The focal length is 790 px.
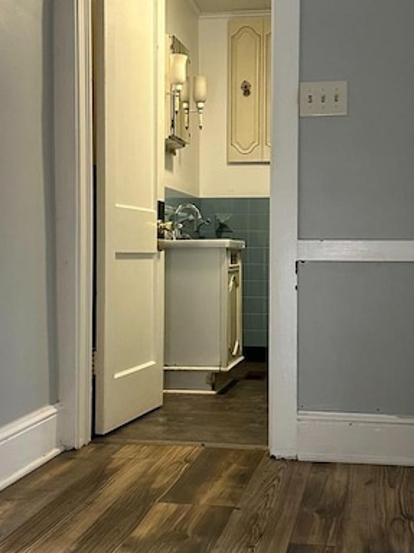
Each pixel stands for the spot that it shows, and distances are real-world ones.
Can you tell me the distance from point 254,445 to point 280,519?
0.87 m

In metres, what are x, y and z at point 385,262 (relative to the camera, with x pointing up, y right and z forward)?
(0.05, 0.63, 2.73)

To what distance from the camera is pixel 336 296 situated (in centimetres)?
276

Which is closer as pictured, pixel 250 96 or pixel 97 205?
pixel 97 205

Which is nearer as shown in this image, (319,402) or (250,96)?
(319,402)

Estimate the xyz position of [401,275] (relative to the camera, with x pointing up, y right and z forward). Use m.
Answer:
(0.00, 0.68, 2.72)

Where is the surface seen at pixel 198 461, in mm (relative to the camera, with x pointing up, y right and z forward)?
(-645, -29, 2757)

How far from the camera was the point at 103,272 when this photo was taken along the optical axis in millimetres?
3075

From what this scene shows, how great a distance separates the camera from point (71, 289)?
290cm

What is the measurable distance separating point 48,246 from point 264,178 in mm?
3134

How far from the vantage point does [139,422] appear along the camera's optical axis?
11.2ft

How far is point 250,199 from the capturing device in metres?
5.77

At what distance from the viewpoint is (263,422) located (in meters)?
3.48

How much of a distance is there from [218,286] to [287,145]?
5.71 feet

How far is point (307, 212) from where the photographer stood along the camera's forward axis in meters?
2.77

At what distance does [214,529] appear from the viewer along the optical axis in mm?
2056

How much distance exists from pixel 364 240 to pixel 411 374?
50 cm

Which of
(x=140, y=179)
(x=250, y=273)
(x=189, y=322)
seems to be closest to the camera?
(x=140, y=179)

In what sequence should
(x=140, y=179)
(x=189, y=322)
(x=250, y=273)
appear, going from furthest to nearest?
(x=250, y=273) > (x=189, y=322) > (x=140, y=179)

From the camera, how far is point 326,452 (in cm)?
276

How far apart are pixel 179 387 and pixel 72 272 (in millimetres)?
1717

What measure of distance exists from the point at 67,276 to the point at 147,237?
2.54 feet

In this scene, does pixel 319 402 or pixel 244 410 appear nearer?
pixel 319 402
